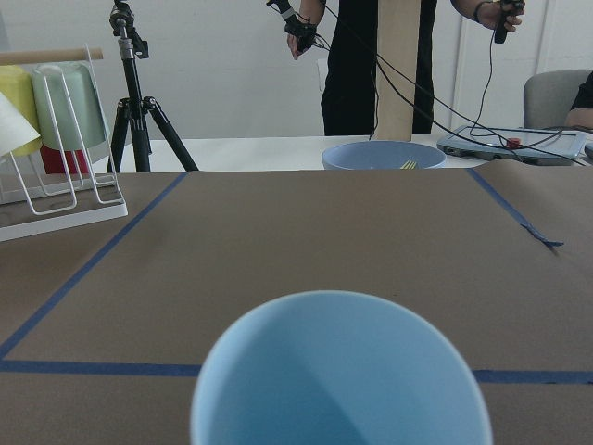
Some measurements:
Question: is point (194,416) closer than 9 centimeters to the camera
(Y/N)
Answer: N.

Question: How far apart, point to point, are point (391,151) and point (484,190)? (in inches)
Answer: 10.9 inches.

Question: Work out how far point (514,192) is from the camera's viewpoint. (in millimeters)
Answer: 500 millimeters.

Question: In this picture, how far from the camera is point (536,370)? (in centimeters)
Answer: 24.5 centimeters.

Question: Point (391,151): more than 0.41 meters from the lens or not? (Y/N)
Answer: Y.

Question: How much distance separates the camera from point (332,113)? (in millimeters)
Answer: 1559 millimeters.

